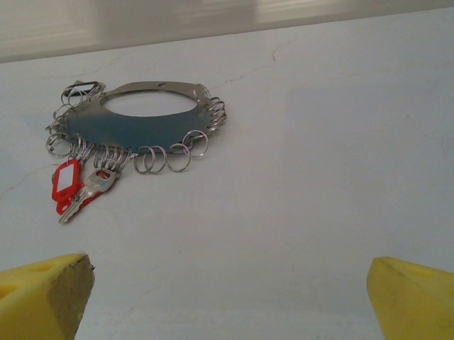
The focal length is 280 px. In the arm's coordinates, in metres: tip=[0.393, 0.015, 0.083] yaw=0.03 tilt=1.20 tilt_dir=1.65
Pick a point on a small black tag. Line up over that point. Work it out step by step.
Small black tag: pixel (79, 88)
Going straight down, the gripper lands at: (248, 323)
Offset right in the image ≈ -0.198 m
Offset up in the image ≈ 0.268 m
Image right, in the arm's axes = (cos(yaw), sin(yaw)) = (cos(0.03), sin(0.03)) = (1.000, 0.030)
Image up, in the arm's axes = (-sin(yaw), cos(yaw)) = (-0.030, 1.000)
Move = offset right × image right + offset up × image up = -0.198 × (1.000, 0.030) + 0.268 × (-0.030, 1.000) = (-0.206, 0.262) m
New position = tip + move = (0.393, 0.015) + (-0.206, 0.262) = (0.187, 0.277) m
Length of the move = √((-0.206)² + 0.262²) = 0.333 m
Lined up to begin with (within 0.02 m)? 0.333 ≥ 0.02, so no
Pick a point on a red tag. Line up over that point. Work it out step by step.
Red tag: pixel (67, 183)
Going straight down, the gripper lands at: (248, 323)
Offset right in the image ≈ -0.147 m
Offset up in the image ≈ 0.108 m
Image right, in the arm's axes = (cos(yaw), sin(yaw)) = (cos(0.03), sin(0.03)) = (1.000, 0.030)
Image up, in the arm's axes = (-sin(yaw), cos(yaw)) = (-0.030, 1.000)
Move = offset right × image right + offset up × image up = -0.147 × (1.000, 0.030) + 0.108 × (-0.030, 1.000) = (-0.150, 0.104) m
New position = tip + move = (0.393, 0.015) + (-0.150, 0.104) = (0.243, 0.119) m
Length of the move = √((-0.150)² + 0.104²) = 0.183 m
Lined up to begin with (within 0.02 m)? 0.183 ≥ 0.02, so no
